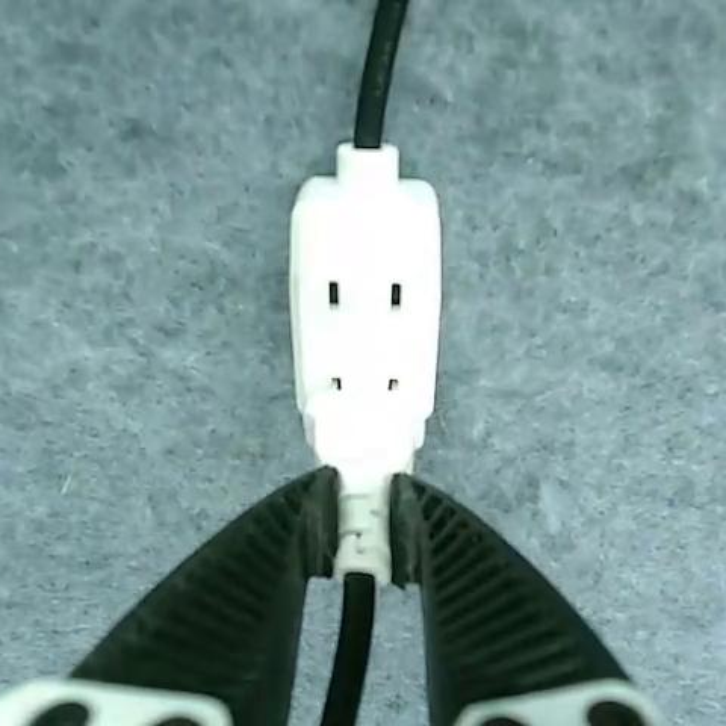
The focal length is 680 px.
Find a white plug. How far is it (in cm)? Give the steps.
Position in the image: (365, 227)
Endpoints: (295, 363), (436, 363)
Apparent size = 436 − 295 = 141 px
Actual size ≈ 2.7 cm
Depth = focal length × actual size / apparent size = 680 × 2.7 / 141 = 13.0 cm
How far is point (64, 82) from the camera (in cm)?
13.1
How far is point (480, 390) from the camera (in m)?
0.162
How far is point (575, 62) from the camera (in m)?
0.127
